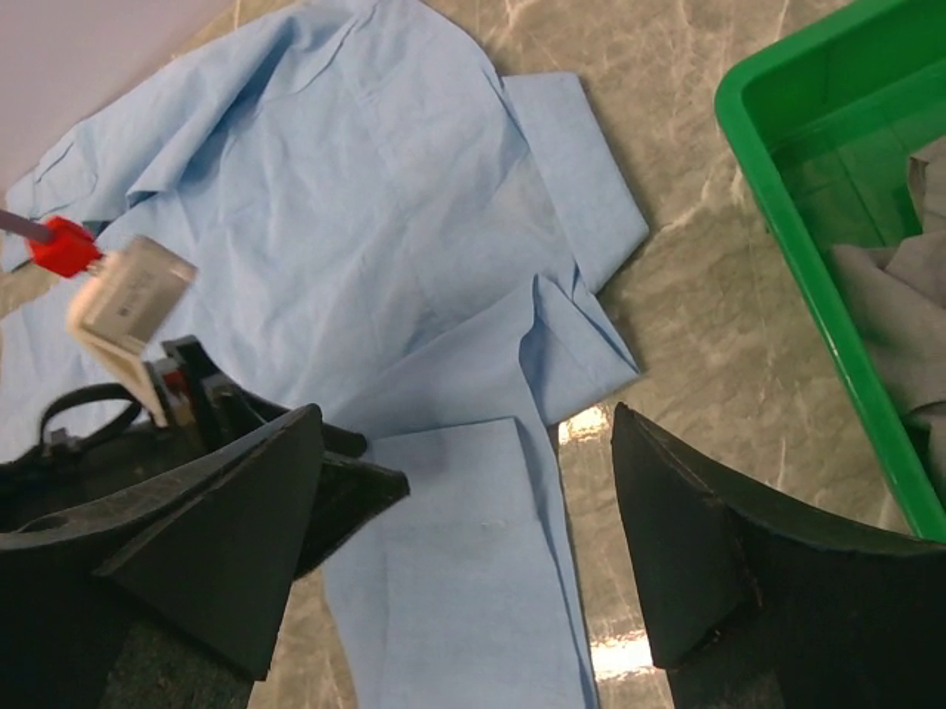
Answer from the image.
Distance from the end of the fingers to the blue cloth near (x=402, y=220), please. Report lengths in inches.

Estimated at 11.0 inches.

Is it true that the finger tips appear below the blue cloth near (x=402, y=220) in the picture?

Yes.

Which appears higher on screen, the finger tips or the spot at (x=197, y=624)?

In the image, the finger tips appear higher than the spot at (x=197, y=624).

